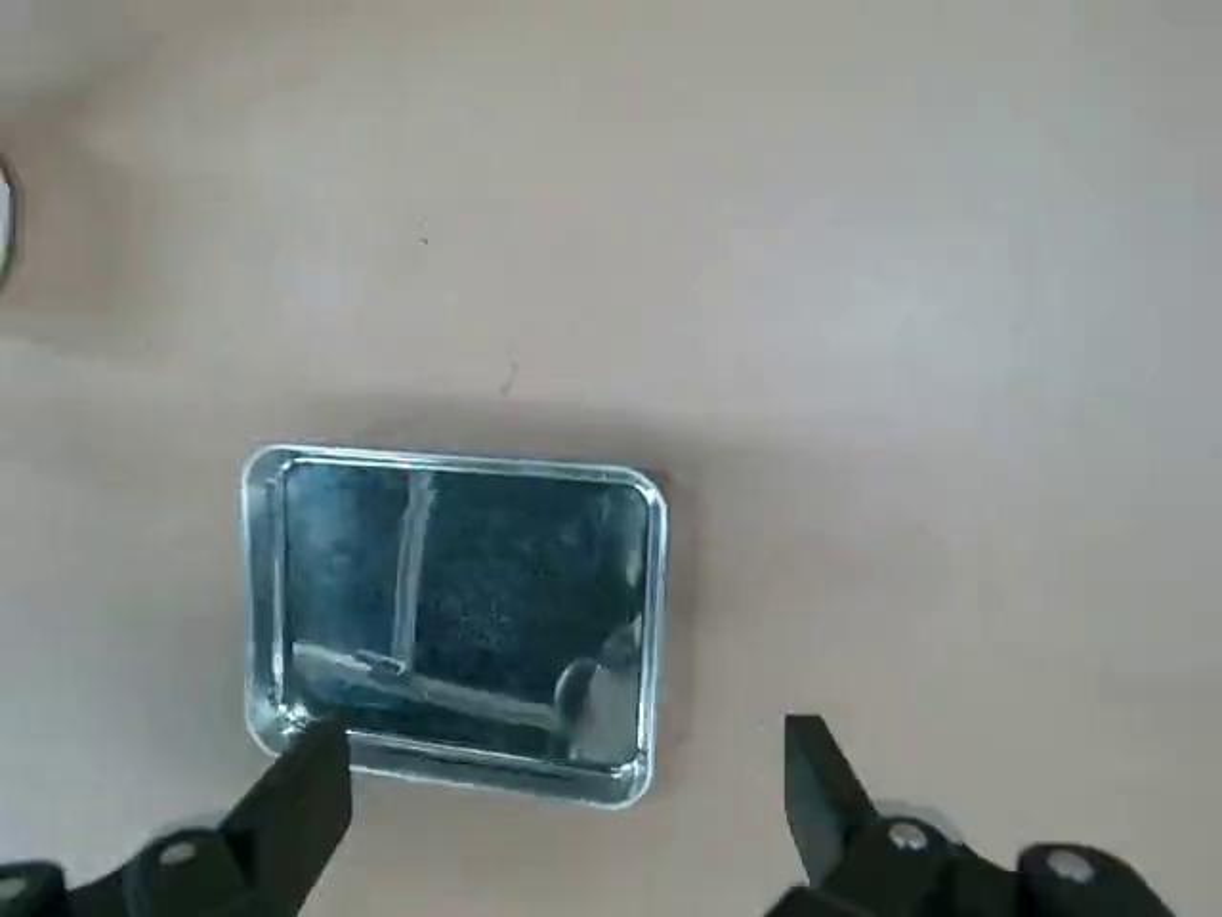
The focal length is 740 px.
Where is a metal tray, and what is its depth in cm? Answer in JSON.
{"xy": [461, 606], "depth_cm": 45.9}
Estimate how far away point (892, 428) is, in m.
0.407
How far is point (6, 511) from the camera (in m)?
0.520
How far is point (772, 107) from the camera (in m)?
0.401
